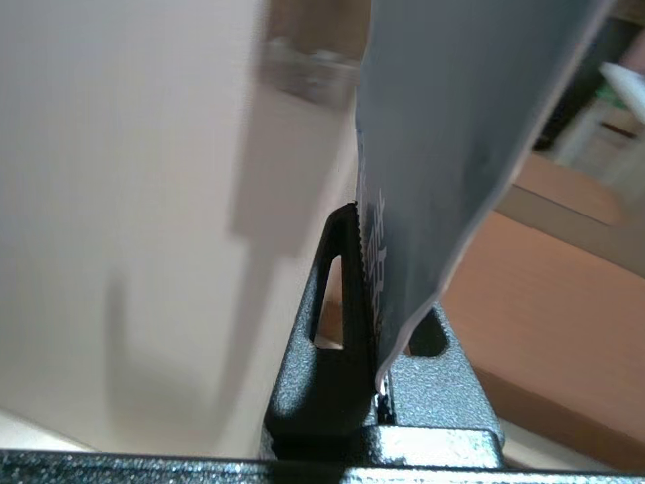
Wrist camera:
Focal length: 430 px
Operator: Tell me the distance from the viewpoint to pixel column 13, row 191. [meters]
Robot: ~0.450 m.
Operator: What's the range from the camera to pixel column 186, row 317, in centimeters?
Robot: ~49.4 cm.
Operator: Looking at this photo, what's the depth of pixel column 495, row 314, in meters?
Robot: ~0.699 m.
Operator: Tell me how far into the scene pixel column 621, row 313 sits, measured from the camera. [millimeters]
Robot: ~798 mm.
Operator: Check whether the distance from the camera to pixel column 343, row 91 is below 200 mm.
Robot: No.
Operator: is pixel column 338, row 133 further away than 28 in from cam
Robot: No.
